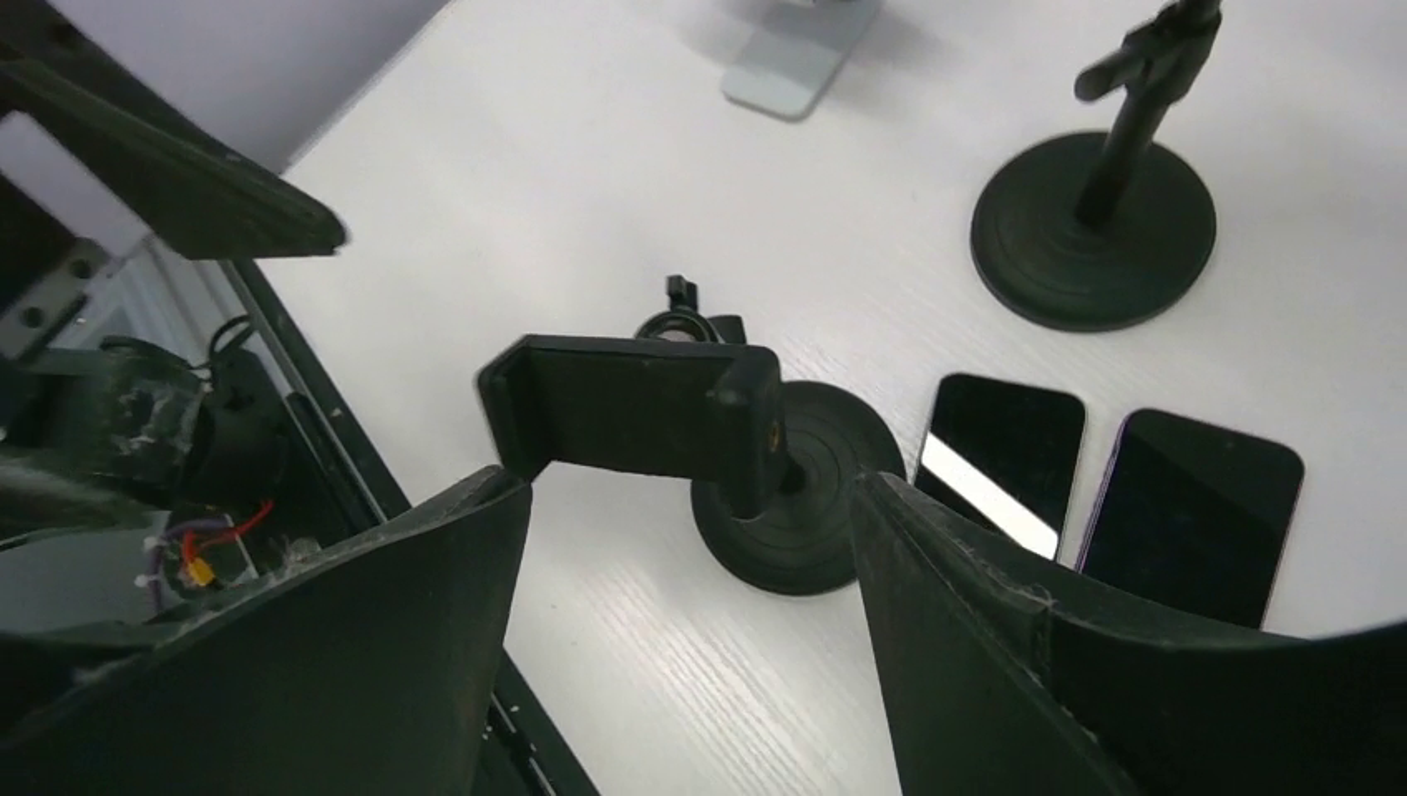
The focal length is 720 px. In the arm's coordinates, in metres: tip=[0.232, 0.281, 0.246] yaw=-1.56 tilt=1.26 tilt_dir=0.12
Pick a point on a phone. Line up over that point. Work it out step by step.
Phone: pixel (1188, 529)
Spot straight below the gripper: (718, 505)
Gap right in the image ~ 0.154 m
Gap up in the image ~ 0.021 m (measured in the arm's xy plane; from this camera angle, the point appears below the landing spot)
Image right, in the arm's axes = (cos(yaw), sin(yaw)) = (cos(-1.56), sin(-1.56)) = (0.011, -1.000)
Image up, in the arm's axes = (-sin(yaw), cos(yaw)) = (1.000, 0.011)
Move = gap right * image right + gap up * image up = 0.154 * (0.011, -1.000) + 0.021 * (1.000, 0.011) = (0.023, -0.154) m
Target = tip + move = (0.232, 0.281) + (0.023, -0.154) = (0.255, 0.127) m
Distance to move = sqrt(0.023**2 + (-0.154)**2) = 0.156 m
Already lined up (within 0.02 m)? 0.156 >= 0.02, so no
